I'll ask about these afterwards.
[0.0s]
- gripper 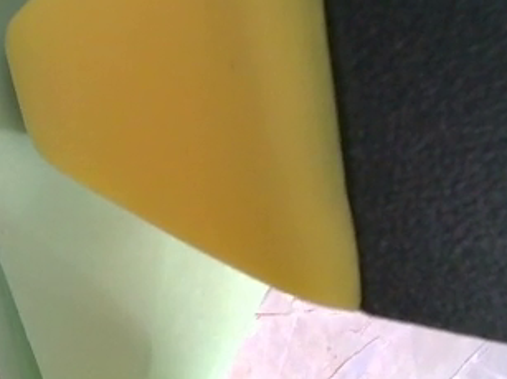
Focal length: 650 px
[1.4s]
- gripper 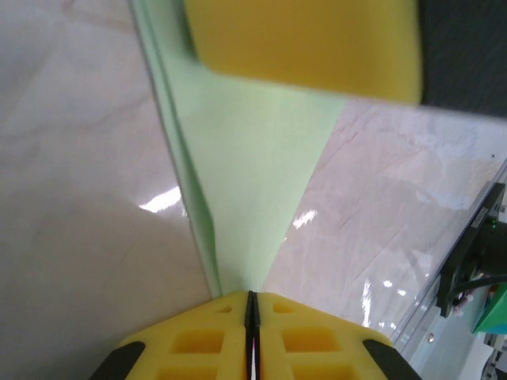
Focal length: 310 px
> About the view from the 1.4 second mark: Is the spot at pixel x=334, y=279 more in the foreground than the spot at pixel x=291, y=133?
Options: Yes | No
No
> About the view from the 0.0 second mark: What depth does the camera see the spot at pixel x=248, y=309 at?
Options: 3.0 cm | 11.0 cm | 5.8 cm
11.0 cm
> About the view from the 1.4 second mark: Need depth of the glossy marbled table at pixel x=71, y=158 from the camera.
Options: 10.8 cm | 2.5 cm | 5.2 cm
5.2 cm
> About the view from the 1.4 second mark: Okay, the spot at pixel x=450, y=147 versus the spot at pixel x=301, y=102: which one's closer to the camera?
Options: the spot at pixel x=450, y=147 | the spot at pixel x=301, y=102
the spot at pixel x=301, y=102
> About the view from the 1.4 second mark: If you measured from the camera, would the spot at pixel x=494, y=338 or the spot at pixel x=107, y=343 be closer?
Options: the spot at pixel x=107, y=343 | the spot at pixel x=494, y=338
the spot at pixel x=107, y=343
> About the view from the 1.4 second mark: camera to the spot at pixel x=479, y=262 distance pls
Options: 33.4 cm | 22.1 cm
33.4 cm
